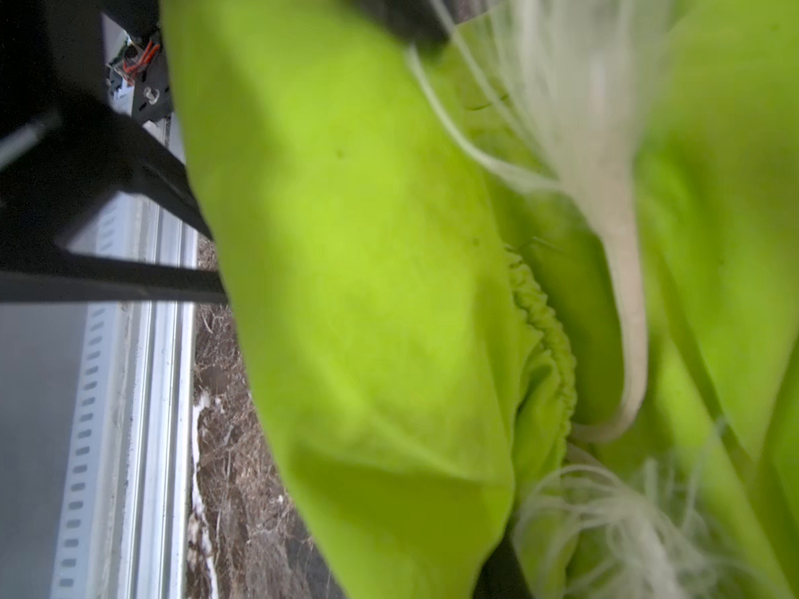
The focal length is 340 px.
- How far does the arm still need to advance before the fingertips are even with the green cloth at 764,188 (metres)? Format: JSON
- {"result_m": 0.038}
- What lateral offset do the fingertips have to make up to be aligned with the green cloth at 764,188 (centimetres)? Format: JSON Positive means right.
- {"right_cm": 9.2}
